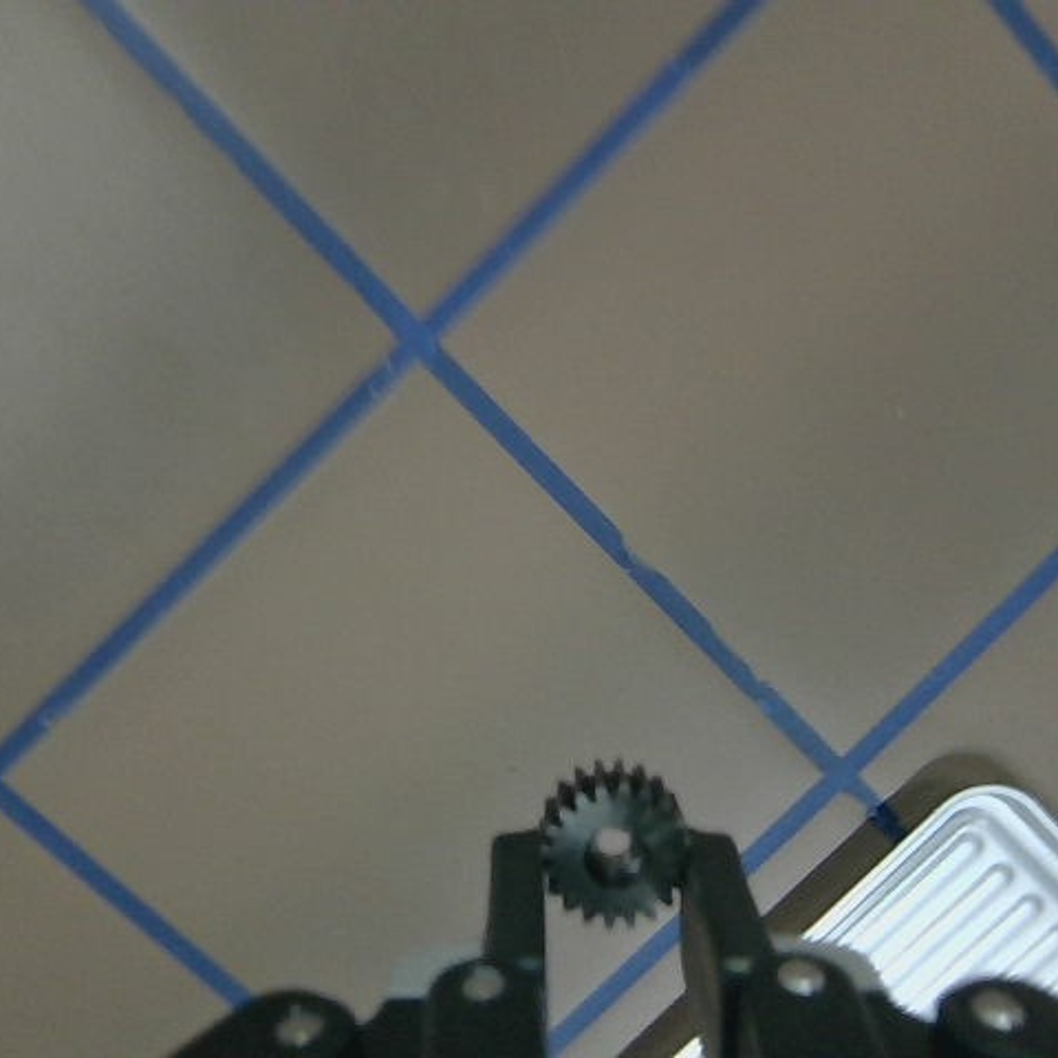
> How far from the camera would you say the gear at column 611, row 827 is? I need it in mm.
157 mm
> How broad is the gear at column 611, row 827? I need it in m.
0.02 m
